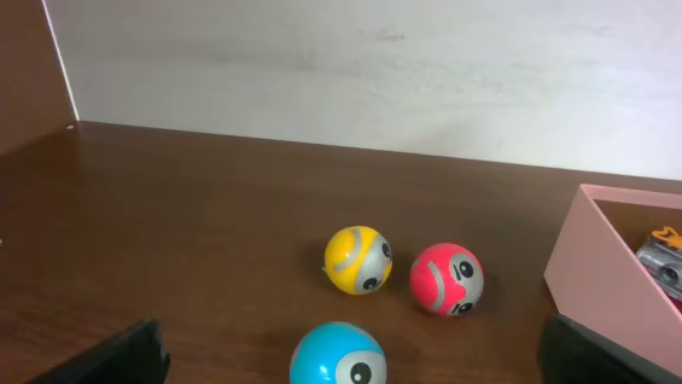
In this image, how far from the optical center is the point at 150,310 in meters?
0.33

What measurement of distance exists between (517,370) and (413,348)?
0.08 m

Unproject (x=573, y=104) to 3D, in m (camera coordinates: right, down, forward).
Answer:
(0.344, -0.129, 0.563)

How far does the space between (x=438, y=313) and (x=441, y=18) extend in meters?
0.42

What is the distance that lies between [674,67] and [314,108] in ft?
1.69

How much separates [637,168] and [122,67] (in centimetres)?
84.4

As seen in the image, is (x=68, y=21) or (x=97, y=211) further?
(x=68, y=21)

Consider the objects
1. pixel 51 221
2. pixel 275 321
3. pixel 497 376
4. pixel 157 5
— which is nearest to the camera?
pixel 497 376

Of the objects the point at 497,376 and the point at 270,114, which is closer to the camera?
the point at 497,376

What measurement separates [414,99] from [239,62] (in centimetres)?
28.0

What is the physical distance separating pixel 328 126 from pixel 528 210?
329mm

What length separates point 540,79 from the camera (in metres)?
0.56

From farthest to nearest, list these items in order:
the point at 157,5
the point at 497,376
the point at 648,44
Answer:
the point at 157,5 > the point at 648,44 > the point at 497,376

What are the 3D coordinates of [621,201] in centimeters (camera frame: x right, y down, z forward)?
(23.3, 0.7, 31.3)

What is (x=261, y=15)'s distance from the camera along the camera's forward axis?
58.6 cm

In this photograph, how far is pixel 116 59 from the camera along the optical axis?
2.158ft

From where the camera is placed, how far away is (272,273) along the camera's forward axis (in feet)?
1.22

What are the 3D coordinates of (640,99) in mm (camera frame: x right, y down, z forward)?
(432, -133, 544)

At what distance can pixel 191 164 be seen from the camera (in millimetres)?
574

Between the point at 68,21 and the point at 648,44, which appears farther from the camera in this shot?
the point at 68,21

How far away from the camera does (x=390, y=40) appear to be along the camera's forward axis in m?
0.57

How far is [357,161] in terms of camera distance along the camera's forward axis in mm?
604

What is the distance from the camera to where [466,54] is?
560mm
